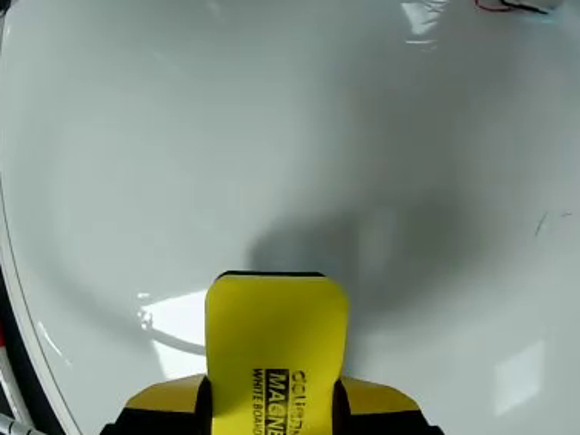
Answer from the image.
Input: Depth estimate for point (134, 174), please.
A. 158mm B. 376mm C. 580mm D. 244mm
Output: A
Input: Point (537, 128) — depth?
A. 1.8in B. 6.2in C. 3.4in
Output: B
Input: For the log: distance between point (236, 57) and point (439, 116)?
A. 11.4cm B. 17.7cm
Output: A
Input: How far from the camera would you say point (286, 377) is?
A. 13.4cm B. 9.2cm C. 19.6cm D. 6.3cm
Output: B
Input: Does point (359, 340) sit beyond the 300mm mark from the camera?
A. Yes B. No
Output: B
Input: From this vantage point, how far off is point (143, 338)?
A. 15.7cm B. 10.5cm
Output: A
